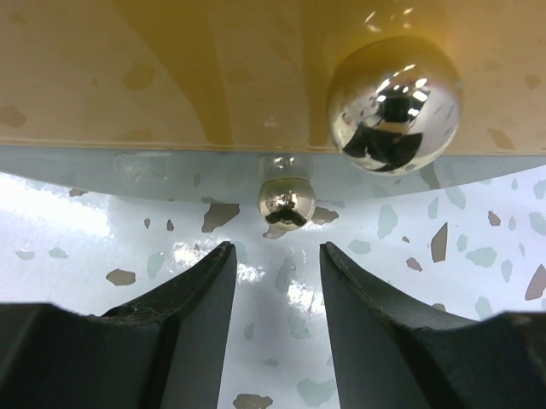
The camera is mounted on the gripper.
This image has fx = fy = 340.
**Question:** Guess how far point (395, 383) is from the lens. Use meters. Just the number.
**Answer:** 0.061

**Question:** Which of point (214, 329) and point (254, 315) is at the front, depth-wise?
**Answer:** point (214, 329)

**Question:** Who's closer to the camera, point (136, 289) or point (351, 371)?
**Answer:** point (351, 371)

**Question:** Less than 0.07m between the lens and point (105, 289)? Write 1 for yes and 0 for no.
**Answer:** 0

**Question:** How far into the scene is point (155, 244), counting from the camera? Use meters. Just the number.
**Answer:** 0.176

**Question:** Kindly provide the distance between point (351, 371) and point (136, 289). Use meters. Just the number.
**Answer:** 0.123

